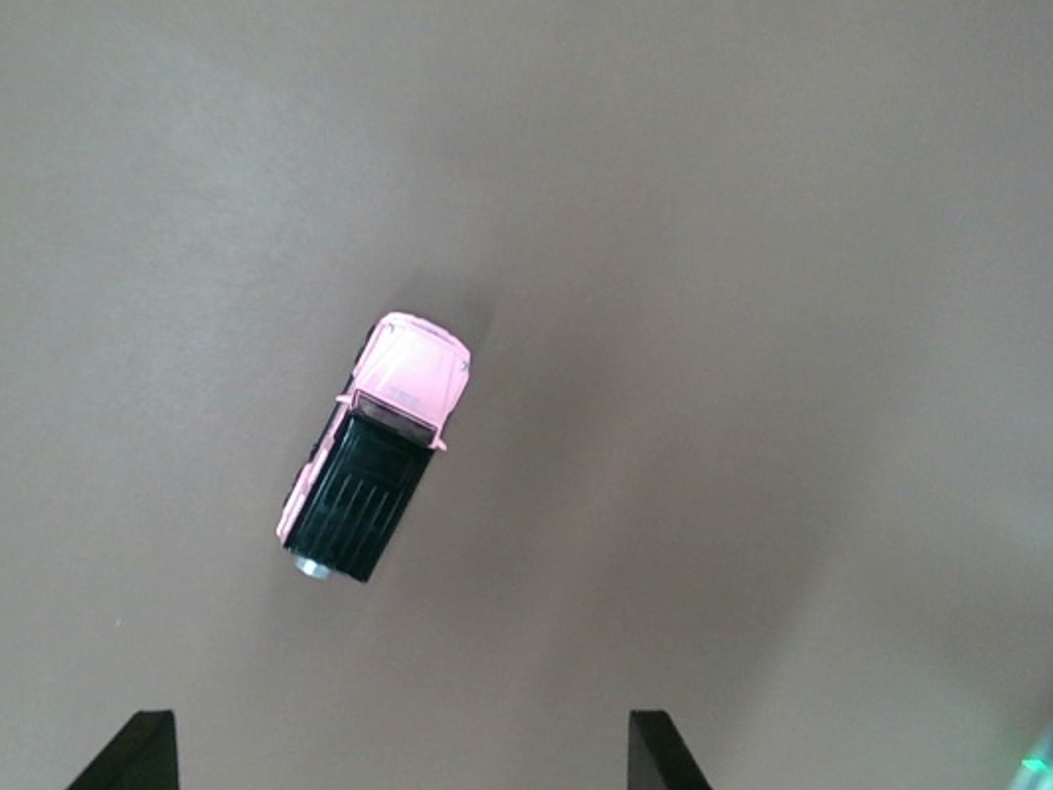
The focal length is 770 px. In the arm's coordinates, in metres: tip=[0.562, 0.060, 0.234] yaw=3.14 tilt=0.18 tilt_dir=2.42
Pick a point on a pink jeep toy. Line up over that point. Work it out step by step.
Pink jeep toy: pixel (356, 482)
Going straight down, the gripper lands at: (372, 489)
Error right in the picture ≈ -0.007 m
Error up in the picture ≈ 0.003 m
Picture right, in the arm's axes = (cos(yaw), sin(yaw)) = (cos(3.14), sin(3.14)) = (-1.000, 0.002)
Picture up, in the arm's axes = (-sin(yaw), cos(yaw)) = (-0.002, -1.000)
Move = error right × picture right + error up × picture up = -0.007 × (-1.000, 0.002) + 0.003 × (-0.002, -1.000) = (0.007, -0.003) m
Target = tip + move = (0.562, 0.060) + (0.007, -0.003) = (0.569, 0.057) m
Distance to move = √(0.007² + (-0.003)²) = 0.008 m
Lined up to begin with (within 0.02 m)? 0.008 < 0.02, so yes
